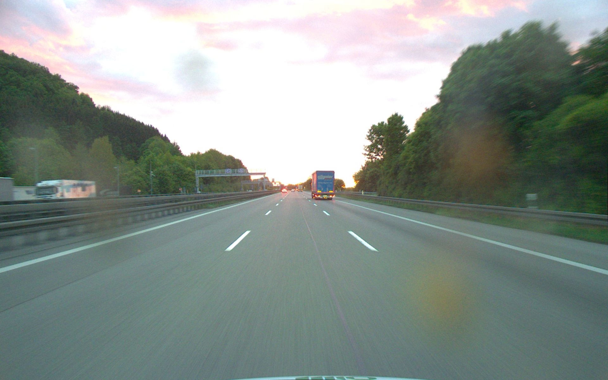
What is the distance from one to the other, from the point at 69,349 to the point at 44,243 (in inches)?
462

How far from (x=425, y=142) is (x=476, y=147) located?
16.1 metres

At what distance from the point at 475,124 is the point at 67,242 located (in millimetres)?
30197

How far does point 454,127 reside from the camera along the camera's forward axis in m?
34.9

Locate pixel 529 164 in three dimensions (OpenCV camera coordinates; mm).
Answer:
(12742, -1228, 29510)

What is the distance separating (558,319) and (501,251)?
7041mm

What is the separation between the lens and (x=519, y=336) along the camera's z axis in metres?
5.52

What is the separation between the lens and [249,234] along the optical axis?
59.1 ft

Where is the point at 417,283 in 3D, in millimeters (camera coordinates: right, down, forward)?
(1823, 1553, 8624)

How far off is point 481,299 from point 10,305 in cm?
671

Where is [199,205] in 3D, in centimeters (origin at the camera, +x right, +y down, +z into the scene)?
(-911, 153, 4277)

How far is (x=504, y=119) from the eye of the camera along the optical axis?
3099 centimetres

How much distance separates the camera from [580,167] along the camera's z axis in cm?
2438

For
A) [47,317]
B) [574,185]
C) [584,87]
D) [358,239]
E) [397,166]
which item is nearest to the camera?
[47,317]

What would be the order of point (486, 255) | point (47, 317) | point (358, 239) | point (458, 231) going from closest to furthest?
point (47, 317) < point (486, 255) < point (358, 239) < point (458, 231)

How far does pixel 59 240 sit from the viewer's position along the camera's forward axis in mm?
16560

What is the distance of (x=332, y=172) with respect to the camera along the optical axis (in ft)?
235

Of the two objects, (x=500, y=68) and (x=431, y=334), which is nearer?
(x=431, y=334)

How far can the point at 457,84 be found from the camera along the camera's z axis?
1426 inches

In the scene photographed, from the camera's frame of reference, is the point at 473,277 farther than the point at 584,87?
No

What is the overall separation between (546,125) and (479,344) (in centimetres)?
2637

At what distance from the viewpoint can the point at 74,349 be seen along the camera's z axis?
16.8 feet

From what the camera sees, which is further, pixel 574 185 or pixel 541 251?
pixel 574 185
